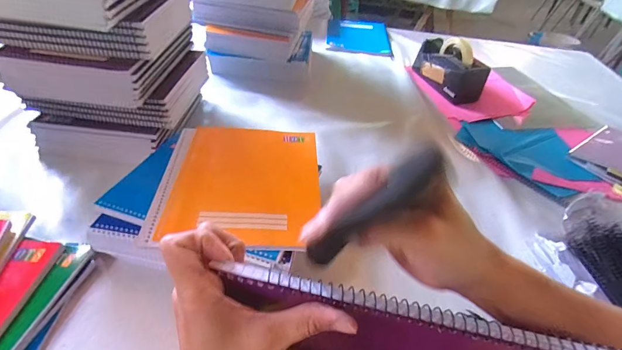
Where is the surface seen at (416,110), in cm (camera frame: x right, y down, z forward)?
(24.1, -14.7, 79.6)

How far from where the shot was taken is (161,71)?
560 mm

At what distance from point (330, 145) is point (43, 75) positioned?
0.461m

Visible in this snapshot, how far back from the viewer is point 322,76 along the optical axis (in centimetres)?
89.3

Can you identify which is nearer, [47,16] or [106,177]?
[47,16]

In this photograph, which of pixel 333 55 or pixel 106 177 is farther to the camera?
pixel 333 55

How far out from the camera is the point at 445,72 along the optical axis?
2.740ft

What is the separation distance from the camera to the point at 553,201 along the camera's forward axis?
59.8cm

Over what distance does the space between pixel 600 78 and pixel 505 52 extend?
284mm

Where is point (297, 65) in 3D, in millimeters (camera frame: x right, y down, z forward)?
(-31, -259, 825)

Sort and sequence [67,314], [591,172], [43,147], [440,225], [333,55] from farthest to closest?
[333,55] > [591,172] > [43,147] > [67,314] > [440,225]

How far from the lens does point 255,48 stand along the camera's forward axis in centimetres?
80.8

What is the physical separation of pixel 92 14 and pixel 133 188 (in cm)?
22.4

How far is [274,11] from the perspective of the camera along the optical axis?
76.2 cm

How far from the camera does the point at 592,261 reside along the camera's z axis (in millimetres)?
504

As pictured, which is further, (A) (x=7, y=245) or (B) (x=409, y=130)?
(B) (x=409, y=130)

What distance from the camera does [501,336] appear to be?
194 millimetres

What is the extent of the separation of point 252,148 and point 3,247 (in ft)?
1.084

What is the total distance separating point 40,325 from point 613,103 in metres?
1.302

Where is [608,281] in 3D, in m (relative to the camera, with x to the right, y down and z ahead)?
(0.412, 0.147, 0.484)

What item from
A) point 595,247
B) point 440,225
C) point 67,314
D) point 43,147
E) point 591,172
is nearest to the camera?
point 440,225

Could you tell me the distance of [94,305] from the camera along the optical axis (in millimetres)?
407

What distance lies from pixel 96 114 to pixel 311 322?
0.535 m
